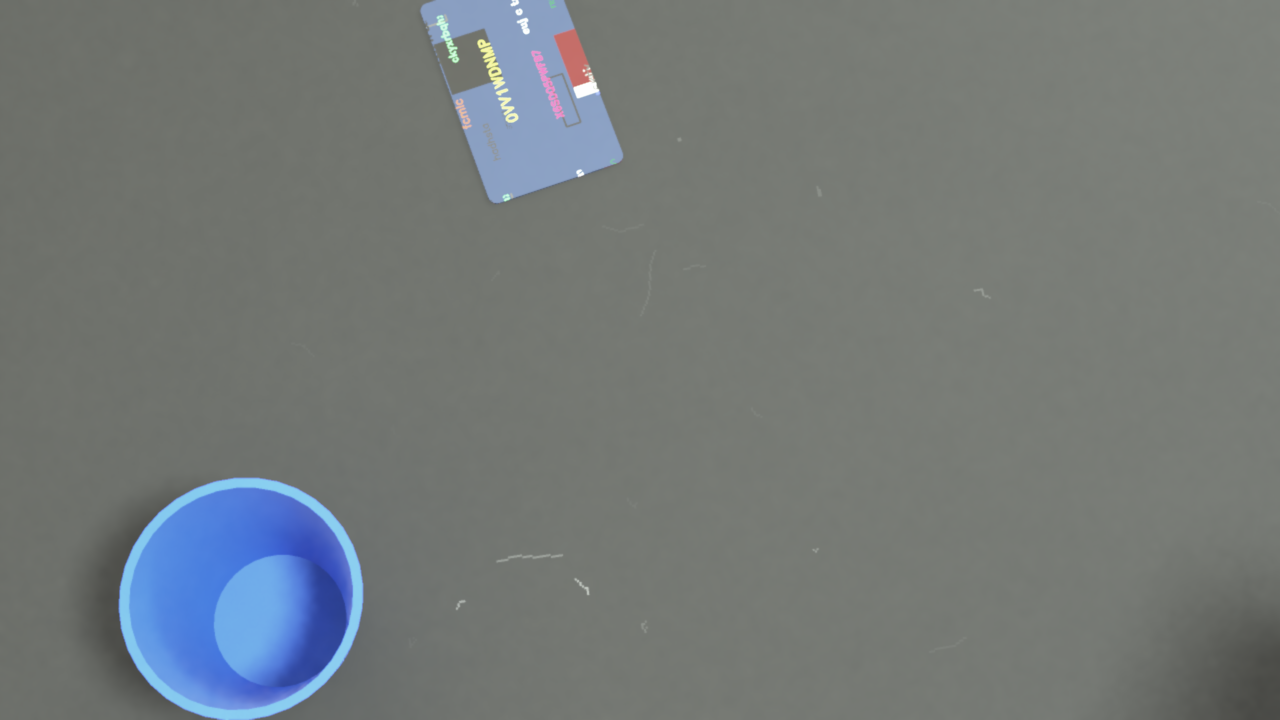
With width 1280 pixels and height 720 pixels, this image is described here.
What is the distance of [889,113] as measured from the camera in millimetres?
699

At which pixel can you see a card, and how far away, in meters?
(521, 92), 0.694 meters

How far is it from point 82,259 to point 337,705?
7.53 inches

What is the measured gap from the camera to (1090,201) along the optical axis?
2.277 feet

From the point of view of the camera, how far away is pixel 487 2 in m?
0.702

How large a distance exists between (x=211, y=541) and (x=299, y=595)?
0.049m

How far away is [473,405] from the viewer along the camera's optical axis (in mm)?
665

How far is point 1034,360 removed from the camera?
2.226ft

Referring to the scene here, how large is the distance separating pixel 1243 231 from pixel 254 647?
401mm

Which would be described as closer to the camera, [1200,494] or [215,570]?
[215,570]

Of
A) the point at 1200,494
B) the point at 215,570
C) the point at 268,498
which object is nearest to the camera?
the point at 268,498

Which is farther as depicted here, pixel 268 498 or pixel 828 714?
pixel 828 714

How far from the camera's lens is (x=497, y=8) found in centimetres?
70.1

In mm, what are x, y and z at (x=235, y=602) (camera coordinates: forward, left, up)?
(641, 143, -86)

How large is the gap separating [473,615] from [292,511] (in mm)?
91

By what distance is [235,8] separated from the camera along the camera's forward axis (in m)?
0.698

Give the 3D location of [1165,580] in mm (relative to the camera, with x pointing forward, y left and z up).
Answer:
(661, -192, -81)

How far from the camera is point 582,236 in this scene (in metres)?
0.682
